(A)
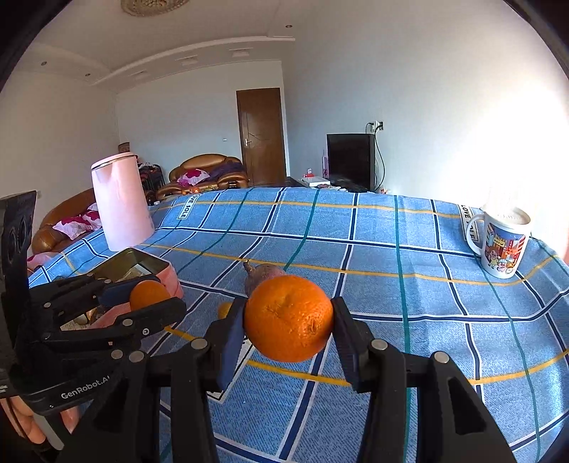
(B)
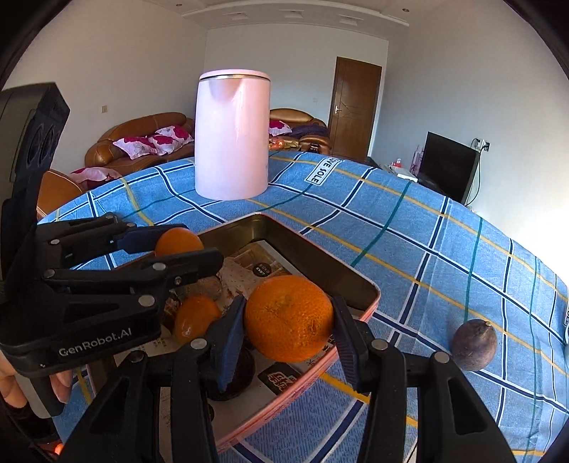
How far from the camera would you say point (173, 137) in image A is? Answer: 3.46 meters
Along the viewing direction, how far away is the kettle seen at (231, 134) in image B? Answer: 0.29 meters
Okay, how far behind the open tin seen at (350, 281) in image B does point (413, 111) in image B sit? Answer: 1.92 meters
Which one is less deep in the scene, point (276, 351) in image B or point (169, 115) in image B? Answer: point (276, 351) in image B
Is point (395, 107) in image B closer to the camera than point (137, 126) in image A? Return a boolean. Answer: true
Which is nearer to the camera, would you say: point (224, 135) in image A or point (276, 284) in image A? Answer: point (276, 284) in image A
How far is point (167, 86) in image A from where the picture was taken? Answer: 2.93 meters
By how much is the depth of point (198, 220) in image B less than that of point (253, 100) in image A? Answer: 3.34 meters
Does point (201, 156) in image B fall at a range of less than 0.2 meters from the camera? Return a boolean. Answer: false
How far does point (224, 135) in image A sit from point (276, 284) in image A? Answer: 4.42 meters
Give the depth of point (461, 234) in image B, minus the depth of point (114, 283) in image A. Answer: 0.14 meters
